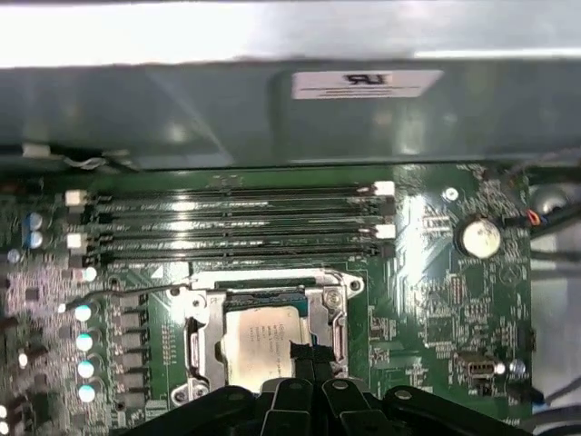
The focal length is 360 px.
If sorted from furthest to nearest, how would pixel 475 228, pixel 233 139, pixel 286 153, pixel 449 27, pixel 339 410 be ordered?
pixel 475 228 > pixel 286 153 > pixel 233 139 > pixel 339 410 > pixel 449 27

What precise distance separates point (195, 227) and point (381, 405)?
0.124 meters

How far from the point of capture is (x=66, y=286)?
18.9 cm

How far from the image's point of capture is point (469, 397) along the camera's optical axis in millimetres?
196

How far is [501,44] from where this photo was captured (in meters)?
0.066

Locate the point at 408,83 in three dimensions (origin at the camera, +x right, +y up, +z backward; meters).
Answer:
(0.027, 0.031, -0.079)

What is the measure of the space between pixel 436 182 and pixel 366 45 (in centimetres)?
14.4

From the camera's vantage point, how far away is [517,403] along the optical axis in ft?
0.644

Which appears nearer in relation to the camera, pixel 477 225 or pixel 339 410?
pixel 339 410

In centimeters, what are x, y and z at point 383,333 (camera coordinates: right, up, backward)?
(5.1, -6.0, -19.4)

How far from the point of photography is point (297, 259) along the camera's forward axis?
0.624 feet

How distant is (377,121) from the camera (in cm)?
11.1

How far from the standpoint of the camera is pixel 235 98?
0.087 metres

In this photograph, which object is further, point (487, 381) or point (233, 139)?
point (487, 381)

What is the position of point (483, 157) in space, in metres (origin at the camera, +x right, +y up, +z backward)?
(0.102, 0.034, -0.187)

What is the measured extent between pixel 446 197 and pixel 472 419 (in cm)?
12.4

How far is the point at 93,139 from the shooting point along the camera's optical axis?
0.430 feet

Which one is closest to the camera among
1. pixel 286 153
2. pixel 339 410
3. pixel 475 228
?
pixel 339 410

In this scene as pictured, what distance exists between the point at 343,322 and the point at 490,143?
0.357 feet

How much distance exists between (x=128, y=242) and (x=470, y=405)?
0.205m

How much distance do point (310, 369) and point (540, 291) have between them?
0.159 m

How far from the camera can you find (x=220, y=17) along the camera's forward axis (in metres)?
0.064

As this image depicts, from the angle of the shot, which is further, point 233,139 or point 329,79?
point 233,139
